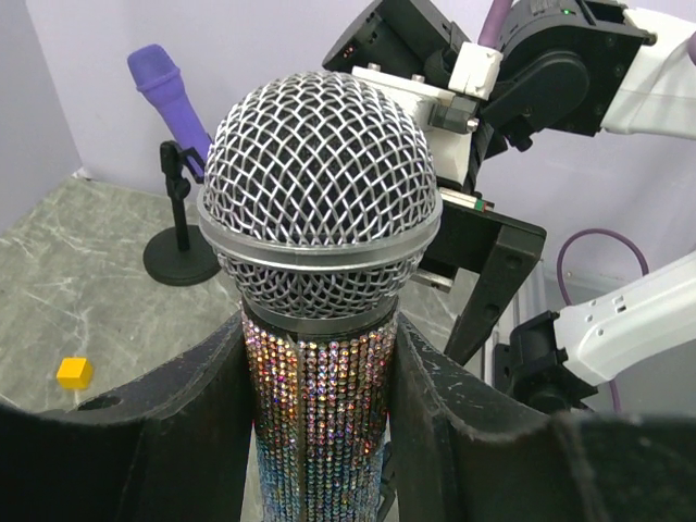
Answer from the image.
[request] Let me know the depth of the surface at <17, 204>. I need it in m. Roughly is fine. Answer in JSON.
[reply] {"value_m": 0.70}
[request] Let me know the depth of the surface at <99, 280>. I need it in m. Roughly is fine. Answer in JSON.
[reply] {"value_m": 0.64}
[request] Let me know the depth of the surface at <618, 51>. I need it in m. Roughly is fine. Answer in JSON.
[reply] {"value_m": 0.24}
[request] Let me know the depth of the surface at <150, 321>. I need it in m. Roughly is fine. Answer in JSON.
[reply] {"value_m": 0.60}
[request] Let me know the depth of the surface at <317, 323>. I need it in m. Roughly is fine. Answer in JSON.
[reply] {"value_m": 0.09}
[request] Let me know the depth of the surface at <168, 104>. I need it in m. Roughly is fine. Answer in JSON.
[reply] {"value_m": 0.50}
